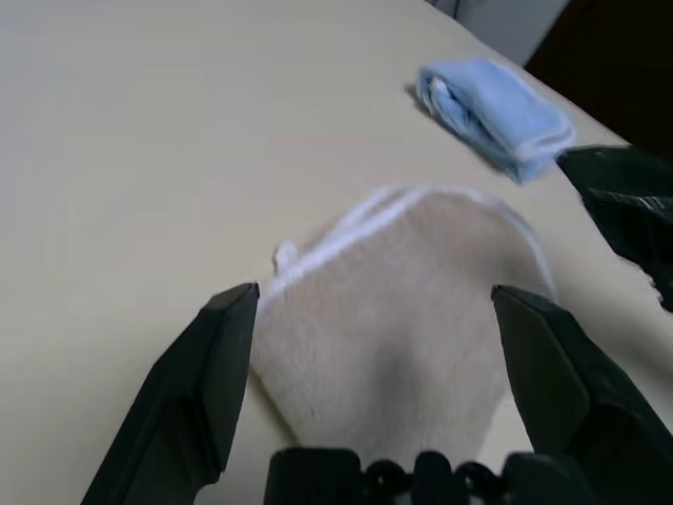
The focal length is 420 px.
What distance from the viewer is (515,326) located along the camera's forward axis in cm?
10.4

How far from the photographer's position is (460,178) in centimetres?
38.0

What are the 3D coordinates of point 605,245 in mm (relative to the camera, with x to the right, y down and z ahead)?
(253, -10, 381)

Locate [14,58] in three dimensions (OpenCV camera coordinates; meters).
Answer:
(-0.245, -0.151, 0.310)

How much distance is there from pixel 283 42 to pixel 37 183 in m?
0.307

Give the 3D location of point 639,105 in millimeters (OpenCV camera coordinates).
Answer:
(1173, -580, 1561)

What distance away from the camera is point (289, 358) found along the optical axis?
0.188m

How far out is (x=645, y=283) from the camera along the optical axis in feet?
1.189

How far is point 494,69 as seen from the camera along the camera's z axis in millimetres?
459

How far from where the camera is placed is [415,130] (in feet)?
1.345

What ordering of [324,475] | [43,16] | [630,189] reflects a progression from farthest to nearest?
[43,16]
[630,189]
[324,475]

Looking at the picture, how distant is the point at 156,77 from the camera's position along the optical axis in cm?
34.4

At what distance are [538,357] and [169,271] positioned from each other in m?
0.199

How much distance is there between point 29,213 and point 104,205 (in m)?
0.038

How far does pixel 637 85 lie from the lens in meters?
1.543

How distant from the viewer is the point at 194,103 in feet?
1.105

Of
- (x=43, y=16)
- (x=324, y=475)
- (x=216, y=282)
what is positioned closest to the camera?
(x=324, y=475)

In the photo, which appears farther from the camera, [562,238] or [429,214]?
[562,238]

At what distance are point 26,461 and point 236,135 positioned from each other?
0.246 meters

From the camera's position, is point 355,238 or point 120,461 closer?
point 120,461

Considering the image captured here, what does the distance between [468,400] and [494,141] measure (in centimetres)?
28.4

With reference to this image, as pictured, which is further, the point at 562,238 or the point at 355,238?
the point at 562,238

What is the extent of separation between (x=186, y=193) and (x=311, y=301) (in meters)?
0.128
